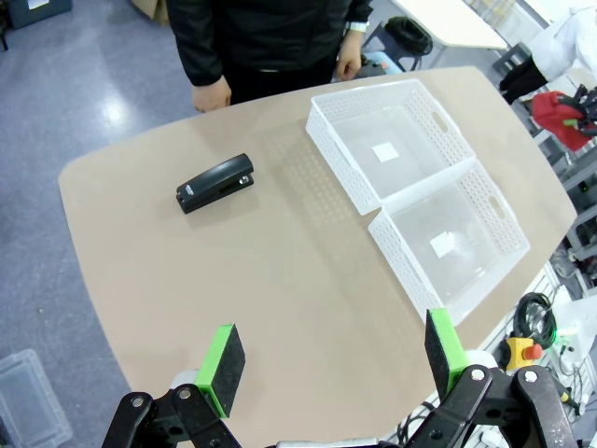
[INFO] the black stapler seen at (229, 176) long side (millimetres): 117
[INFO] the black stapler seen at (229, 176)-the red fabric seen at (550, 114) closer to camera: black stapler
